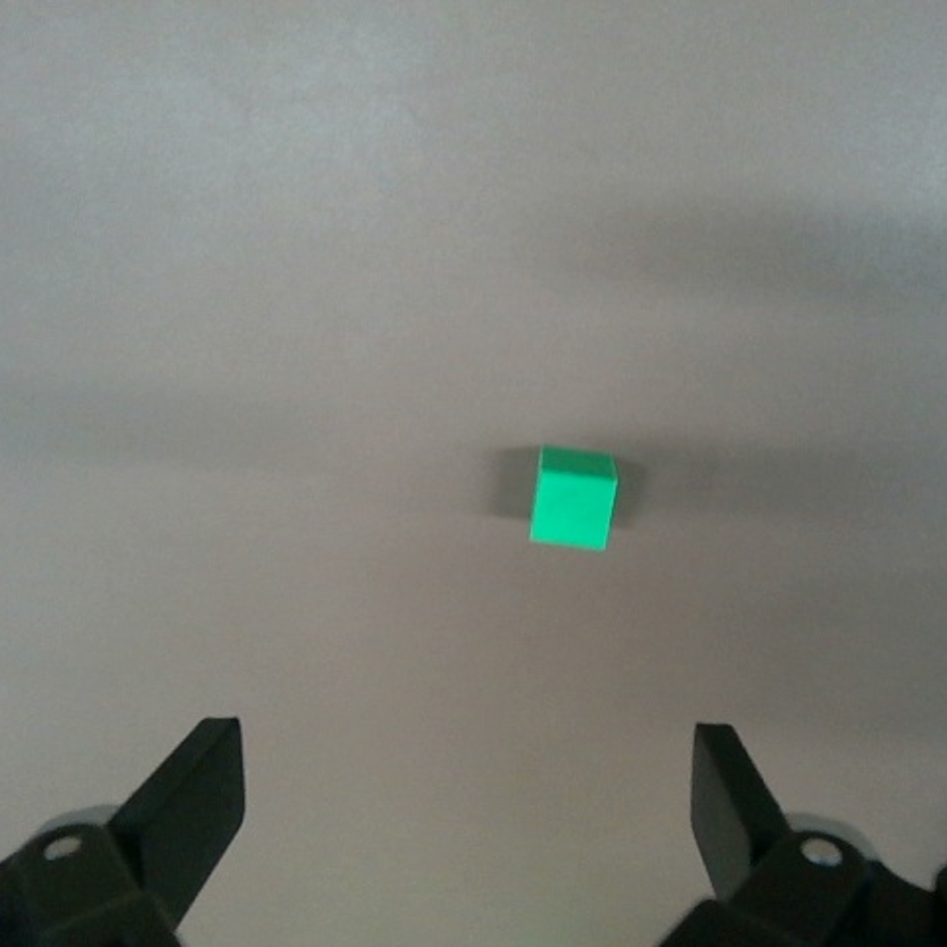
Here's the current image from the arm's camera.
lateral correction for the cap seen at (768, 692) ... not in this picture
